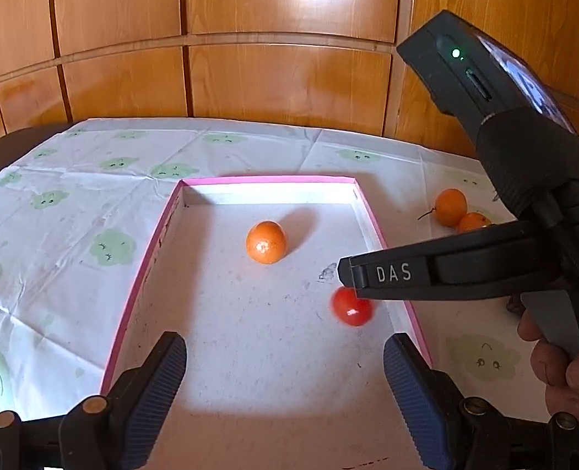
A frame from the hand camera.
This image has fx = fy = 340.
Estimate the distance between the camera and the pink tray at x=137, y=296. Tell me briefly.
Looks like 21.8 cm.

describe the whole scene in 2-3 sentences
A shallow white tray with a pink rim sits on a table covered in a white cloth with faint green patterns, with one small round orange item and one red item inside. More orange round items lie on the table to the right of the tray, and wooden panels run along the back. Black gripper parts fill the right side and bottom of the view, and part of a hand shows at the right edge.

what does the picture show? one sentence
A black gripper is over a pink-rimmed white tray holding an orange ball-like item and a red one, on a table with a pale patterned cover.

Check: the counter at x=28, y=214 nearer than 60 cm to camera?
Yes.

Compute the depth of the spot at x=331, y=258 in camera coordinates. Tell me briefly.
Estimated at 28.8 cm.

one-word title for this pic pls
Tray

